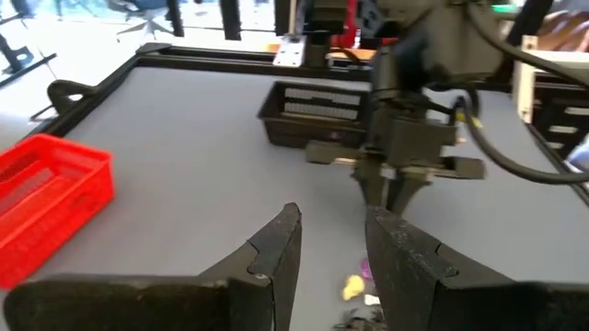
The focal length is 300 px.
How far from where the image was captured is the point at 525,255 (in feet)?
1.022

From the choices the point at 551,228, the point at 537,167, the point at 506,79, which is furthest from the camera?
the point at 506,79

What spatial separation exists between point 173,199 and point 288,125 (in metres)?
0.169

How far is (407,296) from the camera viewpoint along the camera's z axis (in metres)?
0.071

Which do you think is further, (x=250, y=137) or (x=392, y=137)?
(x=250, y=137)

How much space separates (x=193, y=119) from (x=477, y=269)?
0.468m

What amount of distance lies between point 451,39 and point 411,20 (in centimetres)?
4.8

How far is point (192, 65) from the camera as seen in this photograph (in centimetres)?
59.8

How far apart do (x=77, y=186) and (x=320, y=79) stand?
44.1 centimetres

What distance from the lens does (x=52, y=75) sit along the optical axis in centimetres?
228.4

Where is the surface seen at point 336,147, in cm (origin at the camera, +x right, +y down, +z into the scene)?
(4.0, -2.1, 30.2)

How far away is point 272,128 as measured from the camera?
0.402 m

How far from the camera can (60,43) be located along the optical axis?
2.708m

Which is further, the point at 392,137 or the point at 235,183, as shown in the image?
the point at 235,183

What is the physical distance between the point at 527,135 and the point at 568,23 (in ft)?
3.240

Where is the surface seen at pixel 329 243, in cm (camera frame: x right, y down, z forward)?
(3.5, 7.9, 31.5)

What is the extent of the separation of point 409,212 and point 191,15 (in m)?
2.801

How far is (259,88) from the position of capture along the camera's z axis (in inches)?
21.60

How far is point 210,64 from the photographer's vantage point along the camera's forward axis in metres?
0.596

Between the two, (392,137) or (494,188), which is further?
(494,188)

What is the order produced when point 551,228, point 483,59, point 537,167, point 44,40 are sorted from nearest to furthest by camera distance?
1. point 483,59
2. point 551,228
3. point 537,167
4. point 44,40

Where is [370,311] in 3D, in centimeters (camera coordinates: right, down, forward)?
(6.5, 12.7, 26.3)

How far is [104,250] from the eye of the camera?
298 mm
